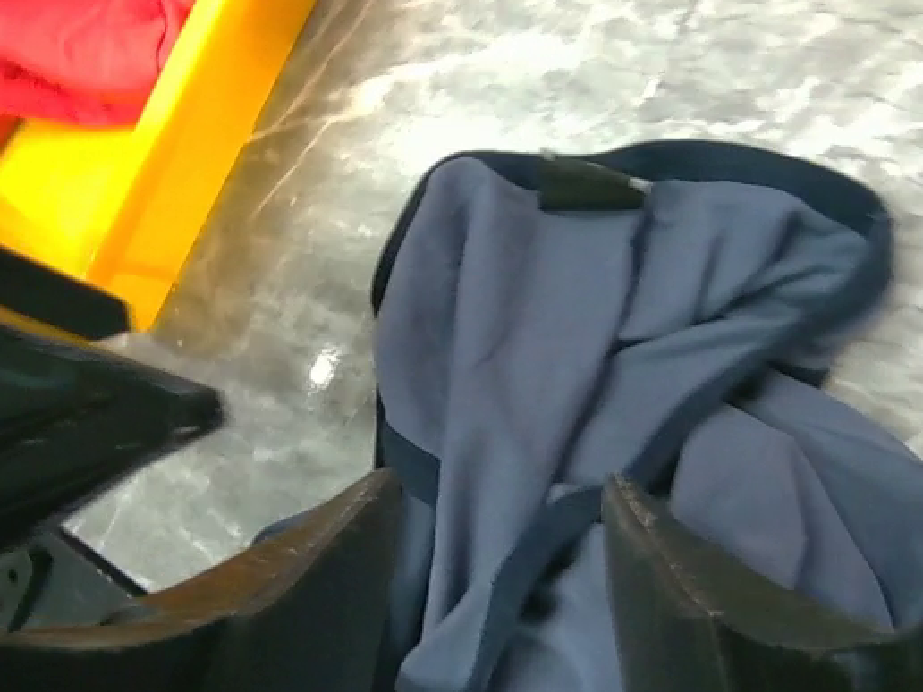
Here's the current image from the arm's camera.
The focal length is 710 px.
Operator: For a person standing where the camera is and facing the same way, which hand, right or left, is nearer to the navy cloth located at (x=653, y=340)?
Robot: Right
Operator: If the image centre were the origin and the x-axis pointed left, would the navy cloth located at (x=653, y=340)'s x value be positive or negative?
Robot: Negative
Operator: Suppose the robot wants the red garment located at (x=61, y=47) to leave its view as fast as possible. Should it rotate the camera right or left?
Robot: Right
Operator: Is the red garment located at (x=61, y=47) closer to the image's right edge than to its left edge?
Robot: No
